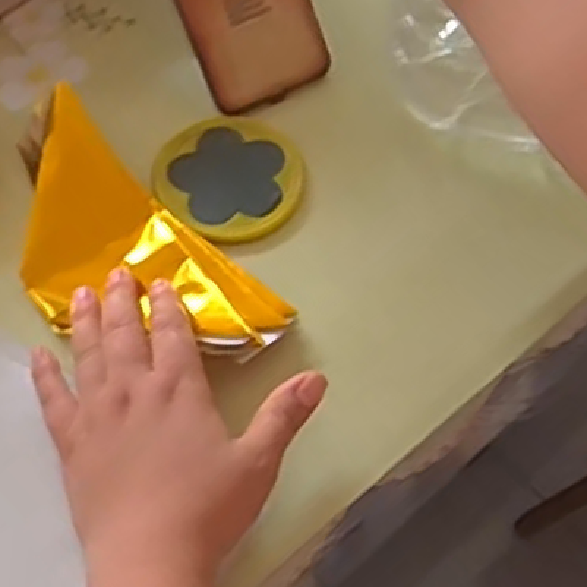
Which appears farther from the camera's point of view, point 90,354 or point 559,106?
point 90,354

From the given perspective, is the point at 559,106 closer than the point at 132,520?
Yes

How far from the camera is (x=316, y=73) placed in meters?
0.588

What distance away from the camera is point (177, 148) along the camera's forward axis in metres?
0.555

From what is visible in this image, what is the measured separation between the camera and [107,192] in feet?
1.728

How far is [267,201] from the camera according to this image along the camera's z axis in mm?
541

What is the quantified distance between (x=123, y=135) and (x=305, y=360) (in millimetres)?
182

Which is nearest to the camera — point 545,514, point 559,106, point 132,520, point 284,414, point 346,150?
point 559,106

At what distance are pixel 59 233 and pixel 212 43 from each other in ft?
0.481

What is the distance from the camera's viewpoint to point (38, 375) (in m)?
0.473

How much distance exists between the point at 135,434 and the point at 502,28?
23.0 centimetres

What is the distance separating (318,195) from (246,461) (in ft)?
0.607

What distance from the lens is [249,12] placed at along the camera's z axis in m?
0.568

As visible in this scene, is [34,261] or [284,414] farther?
[34,261]

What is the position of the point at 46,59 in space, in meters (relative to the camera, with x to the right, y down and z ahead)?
(-0.153, -0.144, 0.590)

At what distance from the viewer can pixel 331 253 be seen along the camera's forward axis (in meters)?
0.532

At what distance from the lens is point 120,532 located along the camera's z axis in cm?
39.3

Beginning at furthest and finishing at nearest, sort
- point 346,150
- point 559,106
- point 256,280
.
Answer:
point 346,150 > point 256,280 > point 559,106

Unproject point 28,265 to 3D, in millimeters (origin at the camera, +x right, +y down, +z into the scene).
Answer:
(-144, -15, 510)

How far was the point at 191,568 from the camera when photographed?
38.6 cm

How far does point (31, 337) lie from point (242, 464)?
0.485ft

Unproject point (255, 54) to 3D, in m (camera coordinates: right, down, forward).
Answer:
(-0.023, -0.140, 0.571)

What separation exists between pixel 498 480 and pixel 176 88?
59.2 cm
